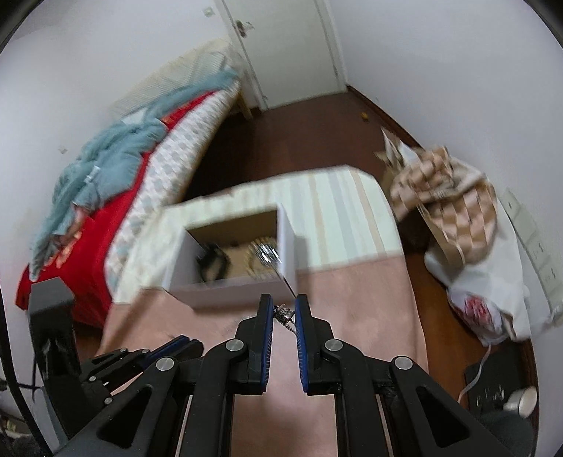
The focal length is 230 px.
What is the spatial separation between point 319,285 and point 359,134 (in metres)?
1.349

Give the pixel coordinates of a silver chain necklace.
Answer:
[283,315]

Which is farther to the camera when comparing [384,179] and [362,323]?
[384,179]

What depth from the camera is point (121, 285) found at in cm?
42.0

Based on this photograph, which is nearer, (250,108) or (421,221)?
(421,221)

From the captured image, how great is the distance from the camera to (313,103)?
194.7 centimetres

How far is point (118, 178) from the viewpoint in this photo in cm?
64.9

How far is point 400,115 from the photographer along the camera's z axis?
112.9cm

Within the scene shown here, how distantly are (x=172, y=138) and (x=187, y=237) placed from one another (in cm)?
75.5

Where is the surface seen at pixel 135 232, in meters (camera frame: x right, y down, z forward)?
(-0.398, 0.004, 0.531)

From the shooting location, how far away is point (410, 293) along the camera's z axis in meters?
0.259

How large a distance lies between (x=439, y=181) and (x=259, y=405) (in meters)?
0.720

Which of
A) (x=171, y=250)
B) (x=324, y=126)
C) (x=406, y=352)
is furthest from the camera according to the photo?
(x=324, y=126)

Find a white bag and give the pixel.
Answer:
[501, 274]

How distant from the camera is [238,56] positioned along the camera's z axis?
1.649 m

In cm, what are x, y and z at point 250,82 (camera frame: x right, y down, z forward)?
(-30.4, -146.0, 190.7)

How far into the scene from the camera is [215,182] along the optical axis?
4.715 feet

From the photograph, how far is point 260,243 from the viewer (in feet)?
1.226

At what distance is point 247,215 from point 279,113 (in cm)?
195.6
